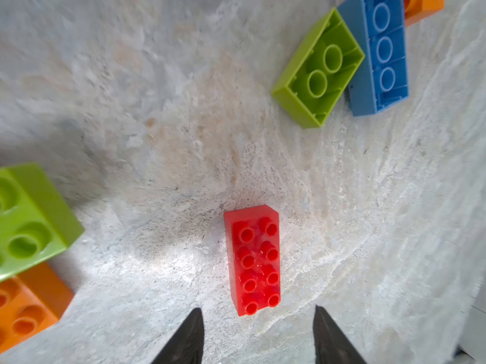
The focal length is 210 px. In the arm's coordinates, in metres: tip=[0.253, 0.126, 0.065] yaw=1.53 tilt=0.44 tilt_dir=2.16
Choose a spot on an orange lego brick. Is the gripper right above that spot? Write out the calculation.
Orange lego brick: pixel (17, 308)
Where the gripper would land: (237, 275)
Error right in the picture ≈ -0.102 m
Error up in the picture ≈ 0.003 m
Picture right, in the arm's axes = (cos(yaw), sin(yaw)) = (cos(1.53), sin(1.53)) = (0.041, 0.999)
Picture up, in the arm's axes = (-sin(yaw), cos(yaw)) = (-0.999, 0.041)
Move = error right × picture right + error up × picture up = -0.102 × (0.041, 0.999) + 0.003 × (-0.999, 0.041) = (-0.007, -0.102) m
Goal = tip + move = (0.253, 0.126) + (-0.007, -0.102) = (0.246, 0.024) m
Length of the move = √((-0.007)² + (-0.102)²) = 0.102 m
Lined up (within 0.02 m)? 0.102 ≥ 0.02, so no
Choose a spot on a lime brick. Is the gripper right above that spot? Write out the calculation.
Lime brick: pixel (23, 225)
Where the gripper would land: (237, 275)
Error right in the picture ≈ -0.082 m
Error up in the picture ≈ 0.045 m
Picture right, in the arm's axes = (cos(yaw), sin(yaw)) = (cos(1.53), sin(1.53)) = (0.041, 0.999)
Picture up, in the arm's axes = (-sin(yaw), cos(yaw)) = (-0.999, 0.041)
Move = error right × picture right + error up × picture up = -0.082 × (0.041, 0.999) + 0.045 × (-0.999, 0.041) = (-0.048, -0.080) m
Goal = tip + move = (0.253, 0.126) + (-0.048, -0.080) = (0.205, 0.046) m
Length of the move = √((-0.048)² + (-0.080)²) = 0.093 m
Lined up (within 0.02 m)? 0.093 ≥ 0.02, so no
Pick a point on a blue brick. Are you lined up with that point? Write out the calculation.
Blue brick: pixel (377, 87)
Where the gripper would land: (237, 275)
Error right in the picture ≈ 0.097 m
Error up in the picture ≈ 0.107 m
Picture right, in the arm's axes = (cos(yaw), sin(yaw)) = (cos(1.53), sin(1.53)) = (0.041, 0.999)
Picture up, in the arm's axes = (-sin(yaw), cos(yaw)) = (-0.999, 0.041)
Move = error right × picture right + error up × picture up = 0.097 × (0.041, 0.999) + 0.107 × (-0.999, 0.041) = (-0.103, 0.101) m
Goal = tip + move = (0.253, 0.126) + (-0.103, 0.101) = (0.150, 0.227) m
Length of the move = √((-0.103)² + 0.101²) = 0.144 m
Lined up (within 0.02 m)? 0.144 ≥ 0.02, so no
